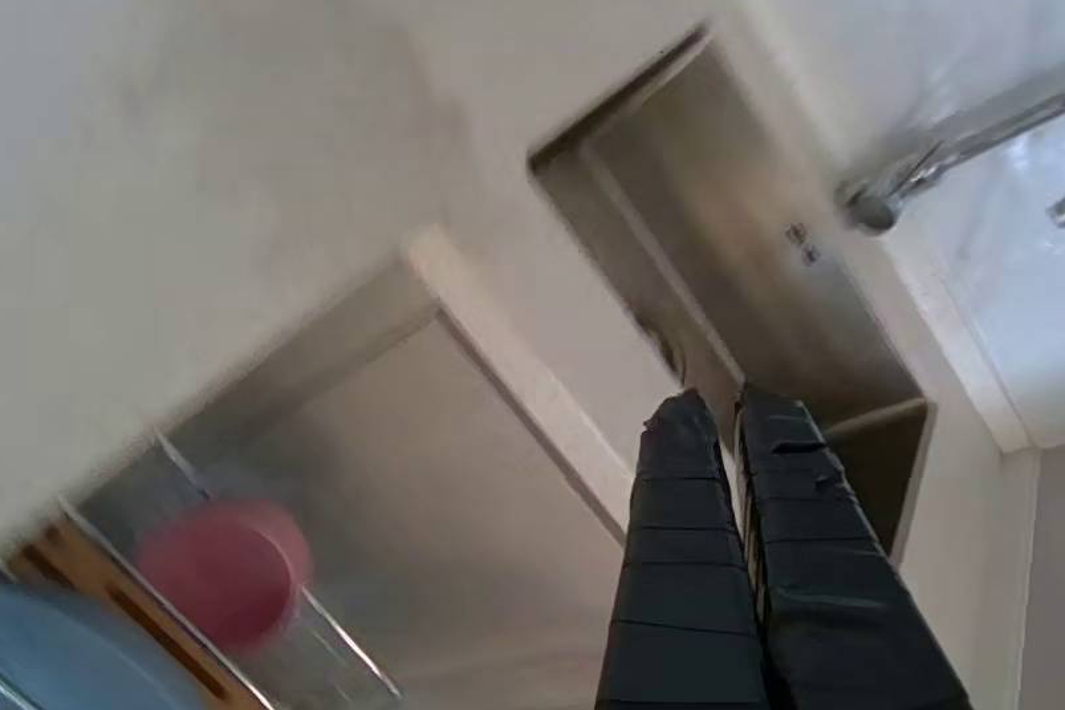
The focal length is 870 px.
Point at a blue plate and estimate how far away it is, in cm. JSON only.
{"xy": [53, 642], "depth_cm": 51.2}
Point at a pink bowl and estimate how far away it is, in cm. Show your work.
Position in the image: (223, 560)
Endpoints: (186, 515), (288, 616)
Size in the image = sqrt((288 - 186)**2 + (616 - 515)**2) = 144 px
Real size ~ 10.0 cm
Depth = focal length * real size / size in the image = 870 * 10.0 / 144 = 60.4 cm
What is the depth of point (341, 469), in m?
0.770
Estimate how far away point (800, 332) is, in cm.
107.7
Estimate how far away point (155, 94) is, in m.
0.402
